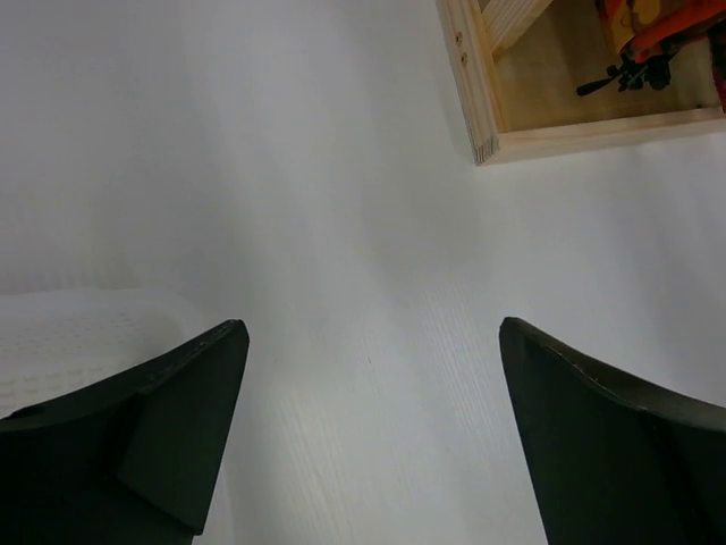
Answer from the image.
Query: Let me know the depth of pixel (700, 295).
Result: 52 cm.
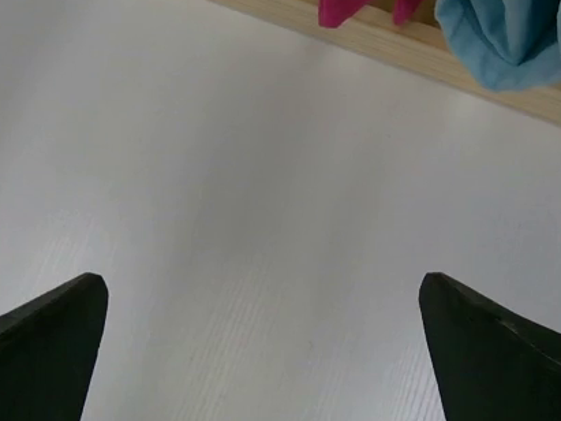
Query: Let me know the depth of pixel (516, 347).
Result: 9 cm.
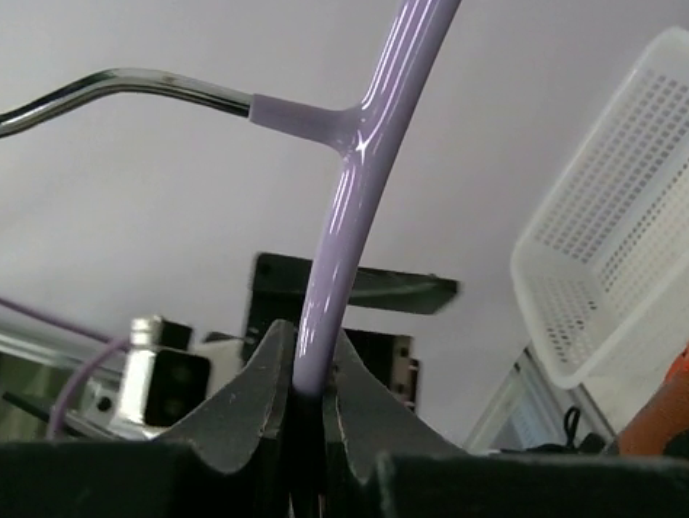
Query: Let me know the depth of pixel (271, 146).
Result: 73 cm.
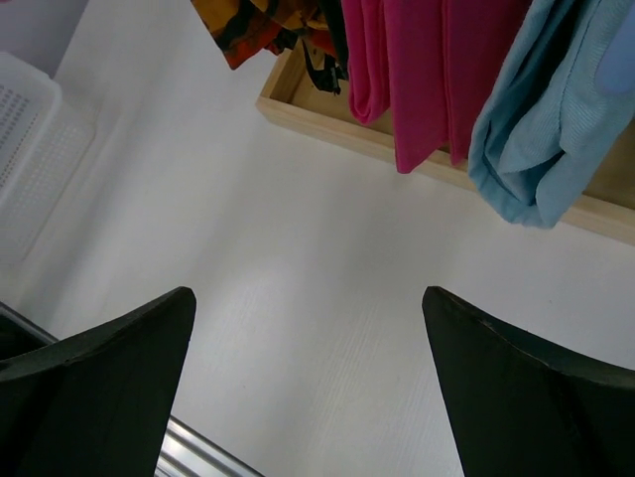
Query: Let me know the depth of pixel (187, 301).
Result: 14 cm.
